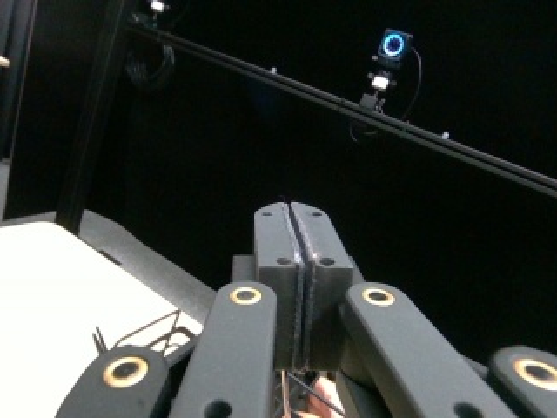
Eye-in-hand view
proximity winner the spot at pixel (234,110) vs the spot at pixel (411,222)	The spot at pixel (411,222)
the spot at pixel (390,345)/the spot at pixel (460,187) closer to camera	The spot at pixel (390,345)
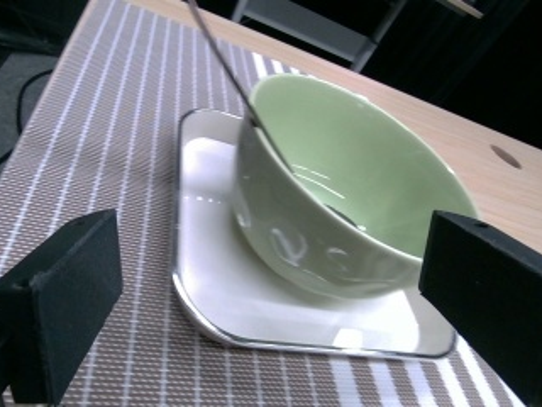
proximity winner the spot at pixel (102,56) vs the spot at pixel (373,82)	The spot at pixel (102,56)
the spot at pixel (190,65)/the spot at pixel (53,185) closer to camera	The spot at pixel (53,185)
